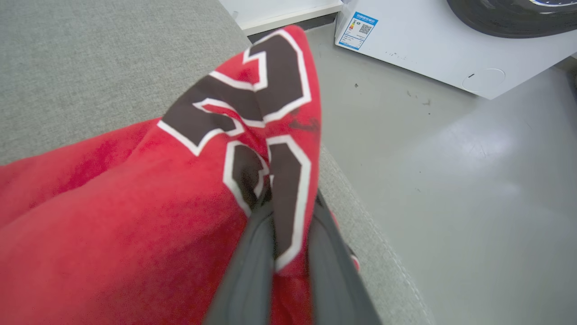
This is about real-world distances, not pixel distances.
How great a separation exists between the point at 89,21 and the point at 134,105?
89 mm

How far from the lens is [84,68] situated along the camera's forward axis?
140mm

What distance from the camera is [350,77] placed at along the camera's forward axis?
2.410 ft

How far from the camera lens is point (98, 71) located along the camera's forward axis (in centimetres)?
14.2

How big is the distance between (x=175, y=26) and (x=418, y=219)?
59.7cm

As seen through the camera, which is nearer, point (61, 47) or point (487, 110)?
point (61, 47)

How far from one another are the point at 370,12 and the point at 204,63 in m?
0.668

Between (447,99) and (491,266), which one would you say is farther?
(447,99)

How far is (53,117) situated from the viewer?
0.123 meters

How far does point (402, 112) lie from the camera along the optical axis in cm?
67.8

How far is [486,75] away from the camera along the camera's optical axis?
0.722 meters

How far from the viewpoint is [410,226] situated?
0.517 m

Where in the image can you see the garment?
(135,202)

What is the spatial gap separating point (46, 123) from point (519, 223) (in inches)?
36.83

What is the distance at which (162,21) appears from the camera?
17.7 cm

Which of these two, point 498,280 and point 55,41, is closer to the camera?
point 55,41

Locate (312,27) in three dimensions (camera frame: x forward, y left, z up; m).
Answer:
(0.760, -0.085, 0.463)

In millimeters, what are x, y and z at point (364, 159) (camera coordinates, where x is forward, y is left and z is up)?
(568, -198, 3)
